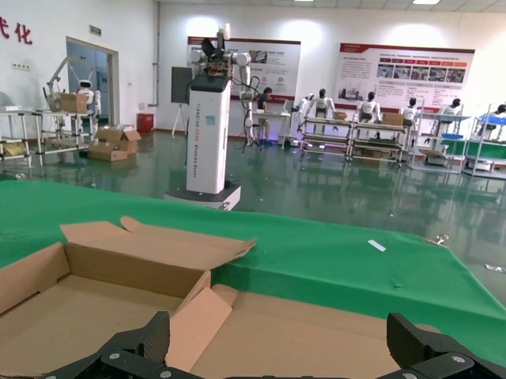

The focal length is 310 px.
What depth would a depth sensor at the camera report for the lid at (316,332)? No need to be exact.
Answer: approximately 0.4 m
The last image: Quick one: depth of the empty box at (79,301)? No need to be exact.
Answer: approximately 0.4 m
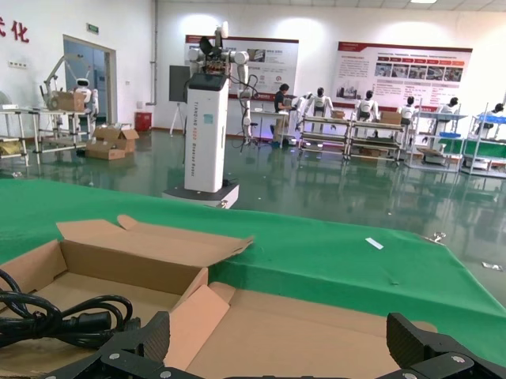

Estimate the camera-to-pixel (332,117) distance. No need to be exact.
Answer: approximately 6.1 m
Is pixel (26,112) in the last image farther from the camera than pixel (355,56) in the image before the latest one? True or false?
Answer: false
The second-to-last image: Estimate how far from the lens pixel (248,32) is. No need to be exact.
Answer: approximately 6.4 m
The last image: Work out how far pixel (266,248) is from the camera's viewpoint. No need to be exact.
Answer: approximately 0.6 m
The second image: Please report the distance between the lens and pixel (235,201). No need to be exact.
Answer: approximately 3.2 m
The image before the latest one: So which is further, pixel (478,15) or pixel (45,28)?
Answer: pixel (478,15)
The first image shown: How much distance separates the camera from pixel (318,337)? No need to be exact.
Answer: approximately 0.4 m
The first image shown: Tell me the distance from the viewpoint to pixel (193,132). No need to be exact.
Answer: approximately 2.6 m
